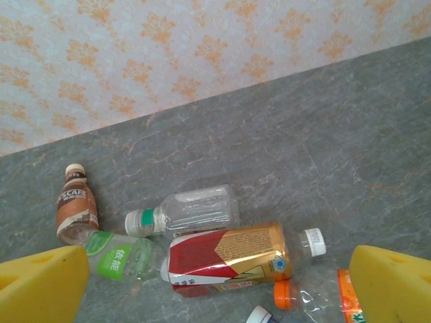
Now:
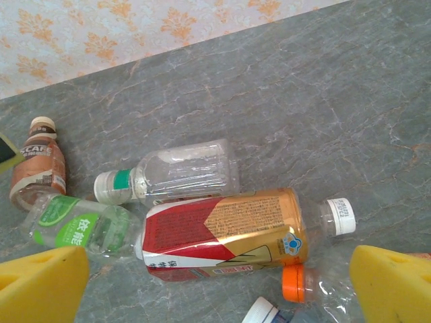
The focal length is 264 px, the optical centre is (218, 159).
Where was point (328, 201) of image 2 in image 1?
[306, 231]
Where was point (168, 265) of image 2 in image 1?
[188, 283]
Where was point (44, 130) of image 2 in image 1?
[78, 175]
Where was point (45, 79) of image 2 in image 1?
[73, 130]
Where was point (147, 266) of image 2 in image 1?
[173, 284]
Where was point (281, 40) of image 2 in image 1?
[269, 98]
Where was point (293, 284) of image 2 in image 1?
[282, 295]
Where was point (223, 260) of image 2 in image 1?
[230, 278]
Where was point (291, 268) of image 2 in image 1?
[280, 283]
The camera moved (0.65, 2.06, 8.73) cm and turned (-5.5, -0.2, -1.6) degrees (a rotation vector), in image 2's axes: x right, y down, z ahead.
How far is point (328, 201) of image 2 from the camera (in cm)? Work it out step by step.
Match in image 1: (306, 231)
Lens distortion: small
Without the rotation = (306, 231) rotated by (5.5, 0.2, 1.6) degrees = (303, 207)
Disparity in x = 303 - 328 = -25 px
Pixels from centre = 303 - 218 = 85 px
Depth = (focal length · move right - pixels from centre · move ahead) / disparity = (264 · 0.65 - 85 · 8.73) / (-25) = (171.6 - 742.05) / (-25) = -570.45 / (-25) = 22.8 cm
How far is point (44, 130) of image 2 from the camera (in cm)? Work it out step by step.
Match in image 1: (78, 175)
Lens distortion: small
Without the rotation = (78, 175) rotated by (5.5, 0.2, 1.6) degrees = (79, 146)
Disparity in x = 79 - 44 = 35 px
Pixels from centre = 79 - 218 = -139 px
Depth = (focal length · move right - pixels from centre · move ahead) / disparity = (264 · 0.65 - (-139) · 8.73) / 35 = (171.6 - (-1213.47)) / 35 = 1385.07 / 35 = 39.6 cm
